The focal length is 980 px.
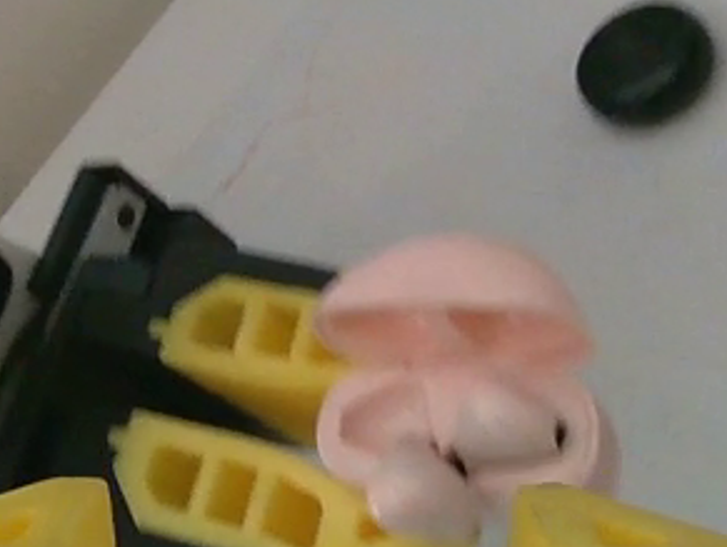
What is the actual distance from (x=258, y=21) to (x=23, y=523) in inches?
20.22

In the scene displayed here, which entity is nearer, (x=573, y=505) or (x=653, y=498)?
(x=573, y=505)

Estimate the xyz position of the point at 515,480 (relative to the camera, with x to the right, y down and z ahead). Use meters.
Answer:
(0.023, 0.031, 0.153)

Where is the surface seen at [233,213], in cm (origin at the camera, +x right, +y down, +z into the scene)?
(-6.6, -3.0, 49.0)

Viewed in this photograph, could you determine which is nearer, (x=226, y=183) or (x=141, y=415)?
(x=141, y=415)

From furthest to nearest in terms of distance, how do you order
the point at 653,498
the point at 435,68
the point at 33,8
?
the point at 33,8 → the point at 435,68 → the point at 653,498

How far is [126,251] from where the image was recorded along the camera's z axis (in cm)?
22.3

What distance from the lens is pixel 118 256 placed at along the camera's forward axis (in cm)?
22.1

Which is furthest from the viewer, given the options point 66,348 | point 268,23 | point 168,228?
point 268,23

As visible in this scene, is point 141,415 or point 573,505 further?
point 141,415

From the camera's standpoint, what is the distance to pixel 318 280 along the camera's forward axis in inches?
7.49

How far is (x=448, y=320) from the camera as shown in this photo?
0.159 m

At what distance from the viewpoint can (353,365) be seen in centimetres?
18.0

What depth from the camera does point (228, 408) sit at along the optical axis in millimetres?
203

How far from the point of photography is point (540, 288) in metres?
0.153

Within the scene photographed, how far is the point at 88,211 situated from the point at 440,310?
97 millimetres

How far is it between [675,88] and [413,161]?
0.122 m

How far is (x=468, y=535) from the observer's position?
0.161 m

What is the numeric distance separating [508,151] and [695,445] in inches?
5.64

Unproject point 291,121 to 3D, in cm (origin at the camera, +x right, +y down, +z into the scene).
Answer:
(-3.7, -7.8, 49.5)

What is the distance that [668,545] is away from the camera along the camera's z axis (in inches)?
3.15

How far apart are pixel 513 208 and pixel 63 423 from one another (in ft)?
0.738

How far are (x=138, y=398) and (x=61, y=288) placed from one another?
0.104ft
